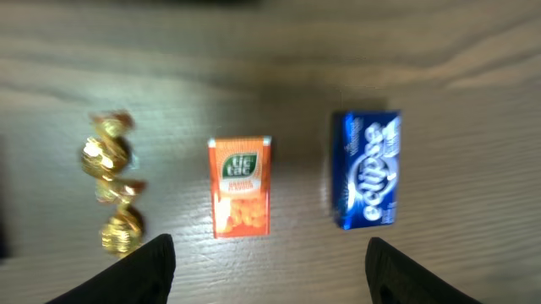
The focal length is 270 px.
What is the longest dimension of the orange box at pixel (239, 187)?
Answer:
It's about 2.5 inches long.
What is the depth value of the orange box at pixel (239, 187)?
Answer:
Estimated at 6.5 inches.
Does the orange box at pixel (239, 187) measure less than 2.6 inches from side to side?
Answer:
yes
